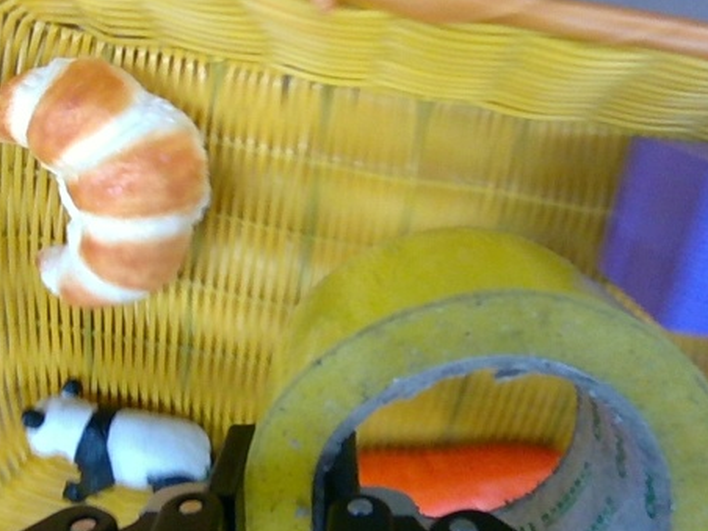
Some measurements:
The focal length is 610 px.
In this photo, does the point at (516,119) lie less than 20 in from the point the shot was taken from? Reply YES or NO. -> YES
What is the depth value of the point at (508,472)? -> 29.2 cm from the camera.
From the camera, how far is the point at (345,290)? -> 14.5 cm or so.
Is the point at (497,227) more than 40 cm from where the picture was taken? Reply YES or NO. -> NO
